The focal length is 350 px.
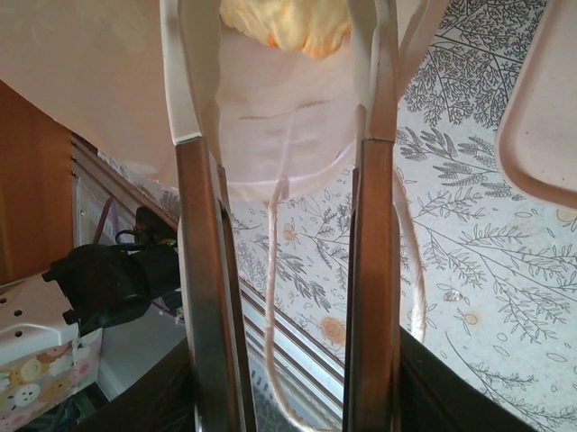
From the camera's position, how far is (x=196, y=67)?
0.086 metres

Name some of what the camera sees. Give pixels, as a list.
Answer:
- yellow bread [284,22]

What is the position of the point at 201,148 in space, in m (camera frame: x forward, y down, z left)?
(0.081, -0.016, 0.020)

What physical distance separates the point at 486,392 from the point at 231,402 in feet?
0.880

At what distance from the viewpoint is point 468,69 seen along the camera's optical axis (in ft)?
0.723

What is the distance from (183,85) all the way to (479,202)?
217 millimetres

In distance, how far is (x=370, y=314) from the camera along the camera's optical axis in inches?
2.91

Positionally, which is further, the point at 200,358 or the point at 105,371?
the point at 105,371

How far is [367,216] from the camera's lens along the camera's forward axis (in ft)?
0.253

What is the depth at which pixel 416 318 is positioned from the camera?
0.278 metres

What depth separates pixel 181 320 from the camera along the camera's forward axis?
1.680 ft

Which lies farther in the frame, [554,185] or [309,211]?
[309,211]

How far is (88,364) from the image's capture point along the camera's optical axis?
74.6cm

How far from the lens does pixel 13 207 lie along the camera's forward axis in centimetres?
57.9

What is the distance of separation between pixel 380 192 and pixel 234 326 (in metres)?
0.044

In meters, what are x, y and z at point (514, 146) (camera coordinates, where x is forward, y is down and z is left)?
(0.212, -0.045, -0.137)

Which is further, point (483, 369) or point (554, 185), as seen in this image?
point (483, 369)

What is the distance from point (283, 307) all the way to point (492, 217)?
22.7cm
